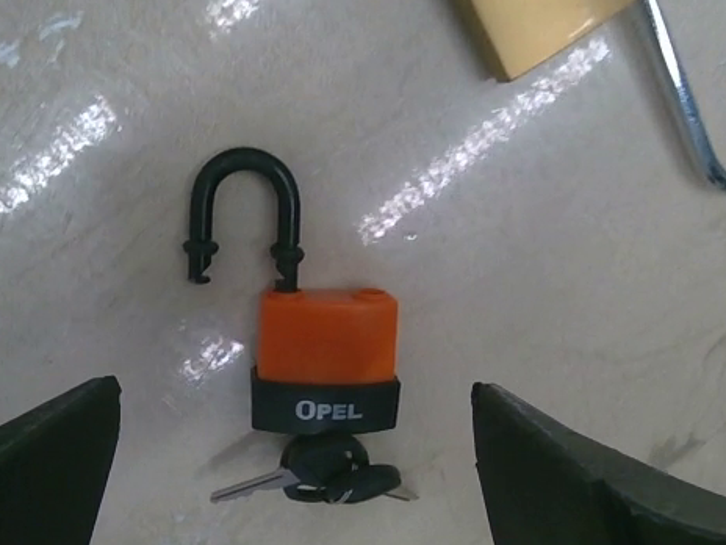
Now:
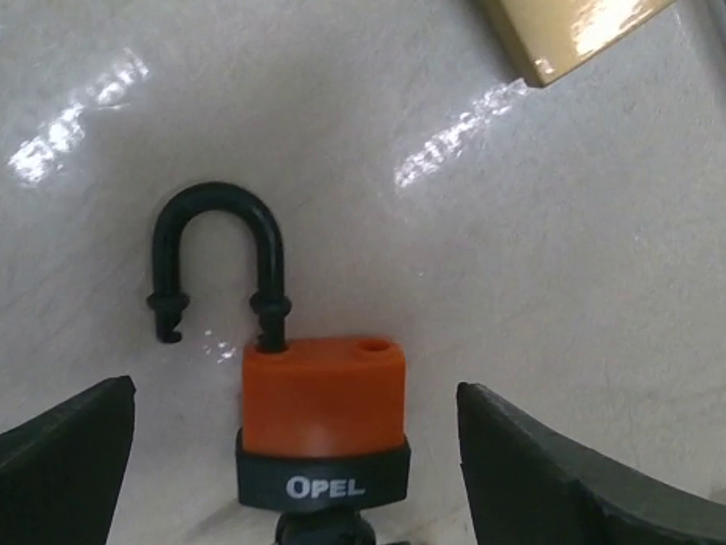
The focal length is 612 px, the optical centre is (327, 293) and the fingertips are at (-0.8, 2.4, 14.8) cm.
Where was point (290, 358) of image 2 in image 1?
[302, 297]
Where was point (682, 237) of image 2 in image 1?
[622, 217]
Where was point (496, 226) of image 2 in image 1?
[472, 199]
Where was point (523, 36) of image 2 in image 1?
[494, 40]
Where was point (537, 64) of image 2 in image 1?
[504, 63]
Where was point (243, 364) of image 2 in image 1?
[259, 307]
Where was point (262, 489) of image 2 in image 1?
[273, 411]
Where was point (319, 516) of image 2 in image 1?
[322, 437]
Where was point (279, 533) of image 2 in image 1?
[284, 458]
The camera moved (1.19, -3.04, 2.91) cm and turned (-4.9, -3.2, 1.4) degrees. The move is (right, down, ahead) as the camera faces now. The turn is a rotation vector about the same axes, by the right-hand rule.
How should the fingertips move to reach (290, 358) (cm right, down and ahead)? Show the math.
Match in image 1: (302, 297)
Lens distortion: small
Without the rotation = (302, 297) rotated by (4.9, 3.2, -1.4) degrees = (336, 245)
Shift in y = 245 − 358 = -113 px
Pixels from centre = 245 − 293 = -48 px
Depth = (focal length × move down − pixels from centre × move ahead) / shift = (612 × (-3.04) − (-48) × 2.91) / (-113) = (-1860.48 − (-139.68)) / (-113) = -1720.8 / (-113) = 15.2 cm
Right of the camera = (x − centre x) × depth / focal length = (290 − 327) × 15.2 / 612 = -0.9 cm
Down from the camera = (y − centre y) × depth / focal length = (358 − 293) × 15.2 / 612 = 1.6 cm
Offset = (right, down, depth) − fingertips = (-0.9, 1.6, 15.2) − (-0.8, 2.4, 14.8) = (-0.1, -0.8, 0.4) cm
Would closing now pinch that exact spot? maybe
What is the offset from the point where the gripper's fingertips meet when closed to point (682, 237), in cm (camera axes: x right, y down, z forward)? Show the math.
Match in image 1: (622, 217)
Lens distortion: small
Without the rotation = (622, 217) rotated by (4.9, 3.2, -1.4) degrees = (668, 152)
Shift in y = 152 − 237 = -85 px
Pixels from centre = 152 − 293 = -141 px
Depth = (focal length × move down − pixels from centre × move ahead) / shift = (612 × (-3.04) − (-141) × 2.91) / (-85) = (-1860.48 − (-410.31)) / (-85) = -1450.17 / (-85) = 17.1 cm
Right of the camera = (x − centre x) × depth / focal length = (682 − 327) × 17.1 / 612 = 9.9 cm
Down from the camera = (y − centre y) × depth / focal length = (237 − 293) × 17.1 / 612 = -1.6 cm
Offset = (right, down, depth) − fingertips = (9.9, -1.6, 17.1) − (-0.8, 2.4, 14.8) = (10.7, -4.0, 2.3) cm
Would closing now pinch that exact spot? no
